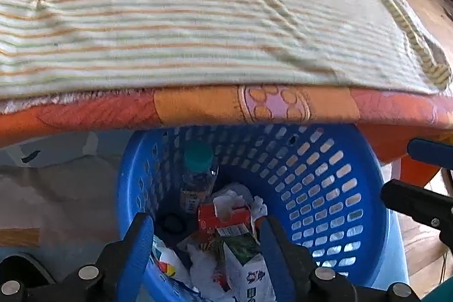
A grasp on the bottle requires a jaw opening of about 1.6 in.
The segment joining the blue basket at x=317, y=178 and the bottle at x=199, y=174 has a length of 5.9 in.
